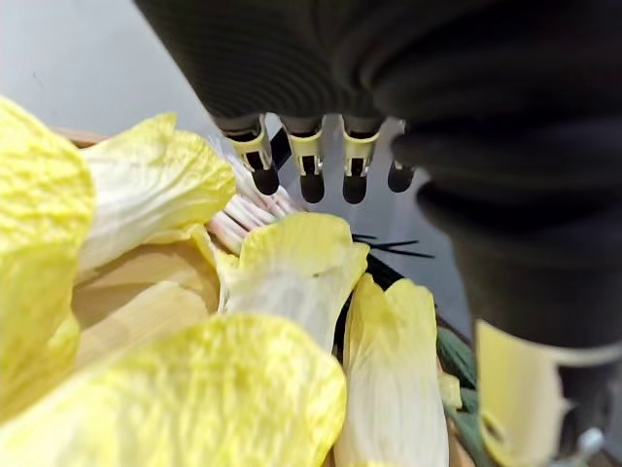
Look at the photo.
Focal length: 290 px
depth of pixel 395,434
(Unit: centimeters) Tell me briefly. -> Pixel 395,434 is at a depth of 12.1 cm.
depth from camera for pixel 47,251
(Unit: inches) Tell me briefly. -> Pixel 47,251 lies at roughly 2.9 in from the camera.
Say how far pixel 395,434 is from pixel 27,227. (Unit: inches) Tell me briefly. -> As the crow flies, pixel 395,434 to pixel 27,227 is 5.5 in.
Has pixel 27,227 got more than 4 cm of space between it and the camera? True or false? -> true
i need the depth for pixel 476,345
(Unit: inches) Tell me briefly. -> The depth of pixel 476,345 is 2.9 in.
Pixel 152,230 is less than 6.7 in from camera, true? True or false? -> true
